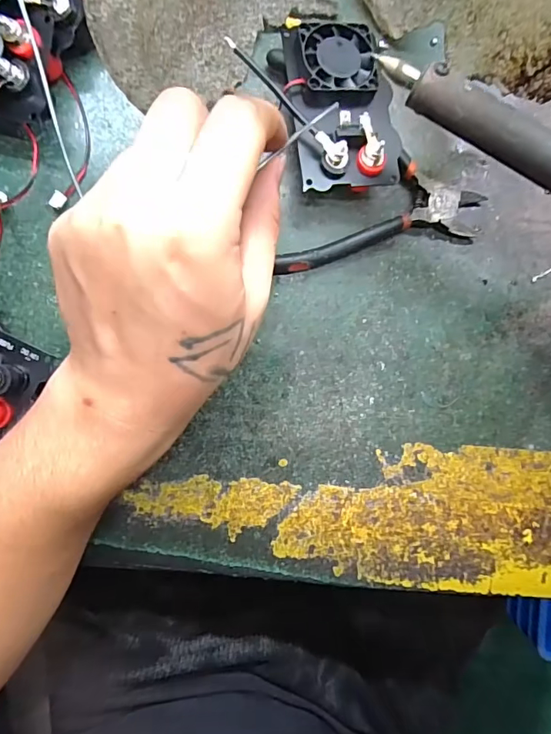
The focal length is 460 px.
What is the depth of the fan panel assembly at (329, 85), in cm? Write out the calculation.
Edge pixels: (330, 21), (355, 186)
Actual size ≈ 9.0 cm
Apparent size = √((355 − 330)² + (186 − 21)²) = 167 px
Distance = focal length × actual size ÷ apparent size = 460 × 9.0 ÷ 167 = 24.8 cm
